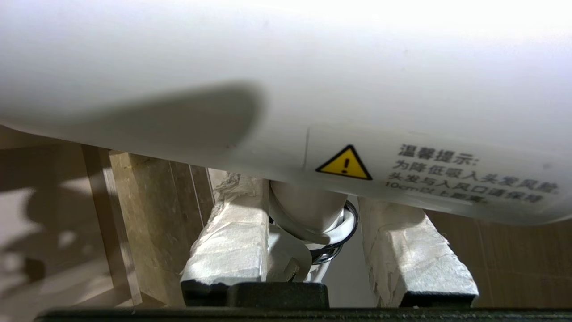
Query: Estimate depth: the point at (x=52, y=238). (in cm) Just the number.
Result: 62.2
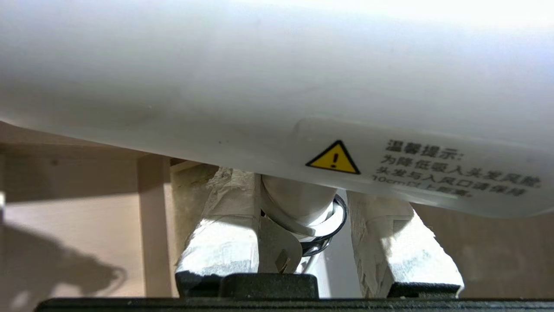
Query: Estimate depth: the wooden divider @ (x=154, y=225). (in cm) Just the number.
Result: 62.2
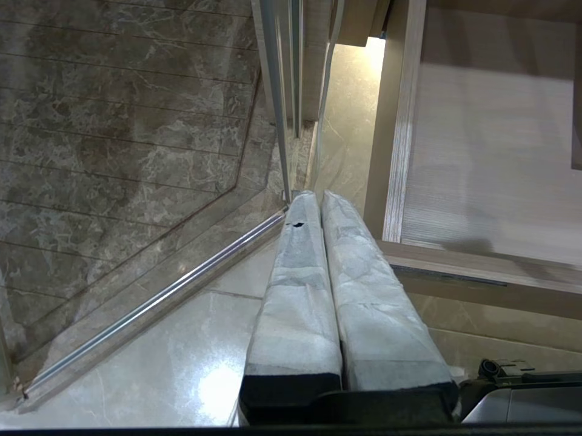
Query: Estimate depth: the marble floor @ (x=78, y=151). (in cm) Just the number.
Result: 75.7
